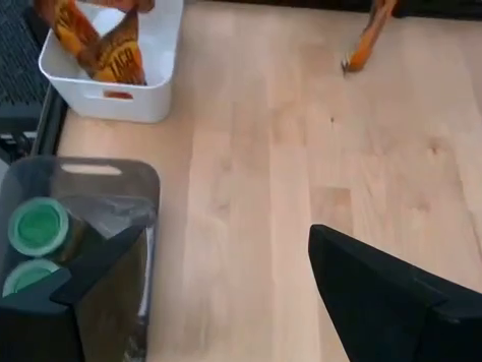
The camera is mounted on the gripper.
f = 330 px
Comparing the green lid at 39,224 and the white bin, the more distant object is the white bin.
